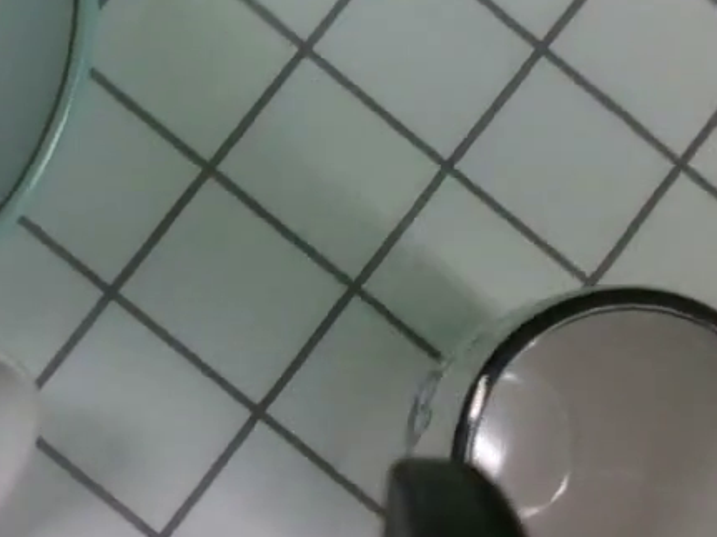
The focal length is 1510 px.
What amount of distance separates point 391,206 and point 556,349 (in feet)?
0.193

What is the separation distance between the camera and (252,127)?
0.377 metres

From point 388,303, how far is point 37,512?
10.2 centimetres

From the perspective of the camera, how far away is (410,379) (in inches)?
15.31

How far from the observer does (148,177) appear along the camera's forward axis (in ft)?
1.214

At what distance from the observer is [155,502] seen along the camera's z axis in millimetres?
371

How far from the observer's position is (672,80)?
0.408 metres

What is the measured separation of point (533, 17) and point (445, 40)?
0.024 m

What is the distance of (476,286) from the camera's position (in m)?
0.393

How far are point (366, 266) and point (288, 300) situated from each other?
22 millimetres

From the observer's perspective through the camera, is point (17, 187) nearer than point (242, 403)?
Yes

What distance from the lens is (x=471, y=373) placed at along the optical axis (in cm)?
31.7

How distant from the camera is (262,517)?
14.90 inches

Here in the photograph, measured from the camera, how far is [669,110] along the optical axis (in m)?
0.408

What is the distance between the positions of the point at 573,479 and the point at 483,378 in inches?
3.40

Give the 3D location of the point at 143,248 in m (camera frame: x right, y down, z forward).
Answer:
(-0.053, -0.005, 0.370)

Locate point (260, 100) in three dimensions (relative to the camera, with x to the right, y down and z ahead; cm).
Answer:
(-2.4, -4.2, 37.8)

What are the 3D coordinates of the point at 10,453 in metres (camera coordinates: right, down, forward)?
(-0.080, 0.043, 0.344)

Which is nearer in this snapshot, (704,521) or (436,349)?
(704,521)

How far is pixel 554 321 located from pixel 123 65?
12.5 cm
